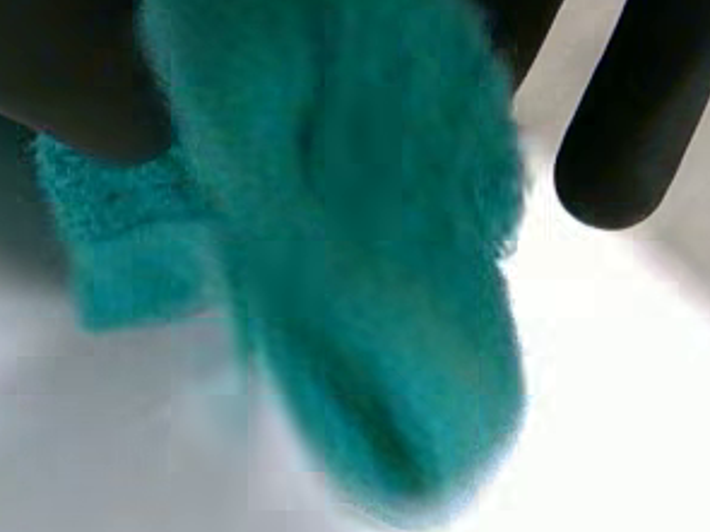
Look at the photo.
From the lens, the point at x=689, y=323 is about 52.2 centimetres away.
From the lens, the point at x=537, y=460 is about 32.4 centimetres away.
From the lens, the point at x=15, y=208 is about 25.2 centimetres away.
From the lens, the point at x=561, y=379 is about 38.0 centimetres away.
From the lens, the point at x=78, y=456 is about 20.9 centimetres away.
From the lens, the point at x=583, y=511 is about 31.9 centimetres away.
